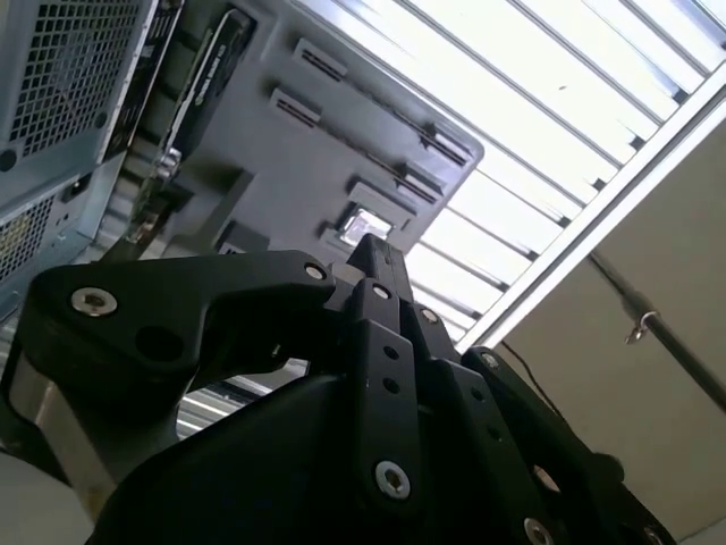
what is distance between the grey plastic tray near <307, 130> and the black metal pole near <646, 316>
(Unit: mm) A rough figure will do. 467 millimeters
